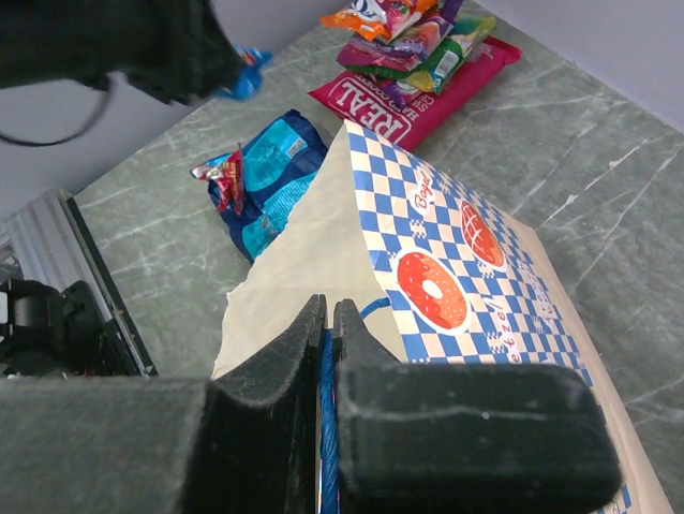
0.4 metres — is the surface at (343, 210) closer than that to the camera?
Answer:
Yes.
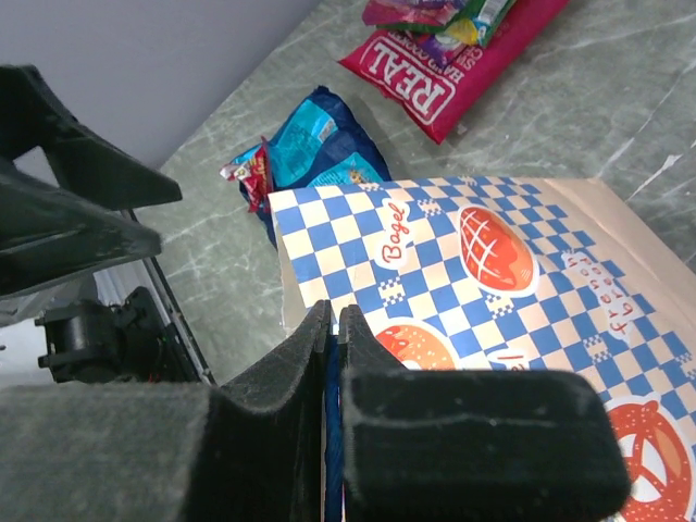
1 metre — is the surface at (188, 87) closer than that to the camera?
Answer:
Yes.
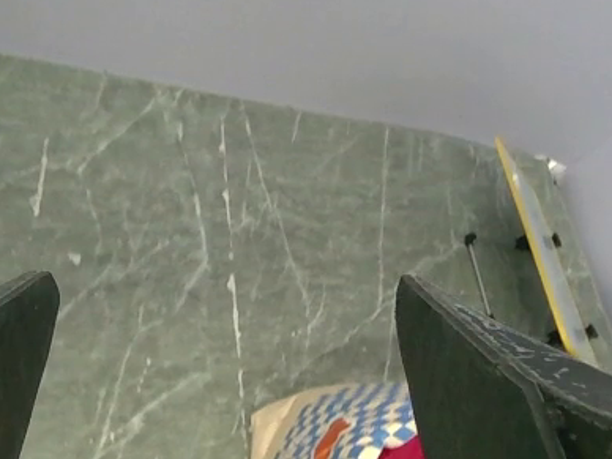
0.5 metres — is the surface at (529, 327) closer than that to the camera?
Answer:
No.
